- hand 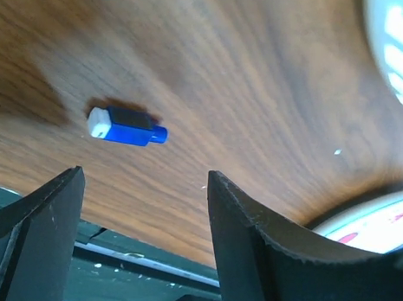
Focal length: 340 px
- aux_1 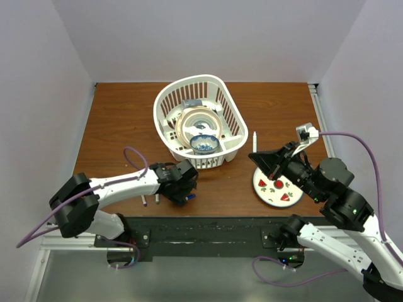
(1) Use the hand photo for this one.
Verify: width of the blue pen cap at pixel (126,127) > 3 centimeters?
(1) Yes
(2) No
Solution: (2)
